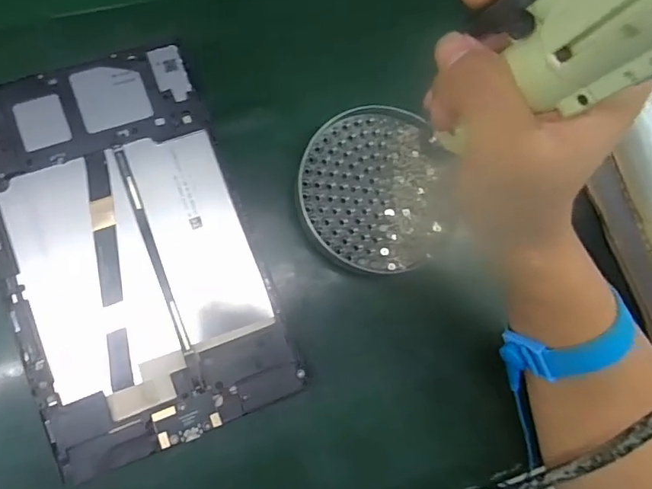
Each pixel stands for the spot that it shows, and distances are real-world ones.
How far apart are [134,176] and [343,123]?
0.147 m

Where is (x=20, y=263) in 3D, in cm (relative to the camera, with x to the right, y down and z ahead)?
(-18.1, 1.1, 27.6)

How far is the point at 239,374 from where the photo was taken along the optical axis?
11.57 inches

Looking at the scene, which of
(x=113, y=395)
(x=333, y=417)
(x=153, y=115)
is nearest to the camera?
(x=113, y=395)

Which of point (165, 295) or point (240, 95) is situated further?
point (240, 95)

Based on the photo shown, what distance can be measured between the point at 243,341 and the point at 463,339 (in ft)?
0.504

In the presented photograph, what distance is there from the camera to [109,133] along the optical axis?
298mm

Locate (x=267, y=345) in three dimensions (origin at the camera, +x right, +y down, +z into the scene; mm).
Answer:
(-36, 62, 301)

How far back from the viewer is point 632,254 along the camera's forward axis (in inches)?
14.86

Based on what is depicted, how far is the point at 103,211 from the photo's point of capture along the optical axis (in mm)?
291

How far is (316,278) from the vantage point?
335 millimetres

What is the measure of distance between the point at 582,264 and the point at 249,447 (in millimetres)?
223

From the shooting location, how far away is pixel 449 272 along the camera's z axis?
347 mm

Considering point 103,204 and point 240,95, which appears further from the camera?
point 240,95

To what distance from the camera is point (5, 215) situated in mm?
277

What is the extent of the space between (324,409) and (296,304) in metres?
0.074

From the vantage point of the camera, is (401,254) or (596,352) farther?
(401,254)

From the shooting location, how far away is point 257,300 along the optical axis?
30.4 centimetres

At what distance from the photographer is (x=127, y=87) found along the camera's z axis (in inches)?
11.98

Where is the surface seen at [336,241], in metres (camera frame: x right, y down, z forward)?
(0.006, -0.002, 0.338)

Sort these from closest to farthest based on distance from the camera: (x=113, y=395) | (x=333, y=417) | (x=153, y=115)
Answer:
(x=113, y=395)
(x=153, y=115)
(x=333, y=417)

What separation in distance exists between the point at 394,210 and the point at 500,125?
0.499ft

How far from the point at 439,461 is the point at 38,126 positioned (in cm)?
34.0
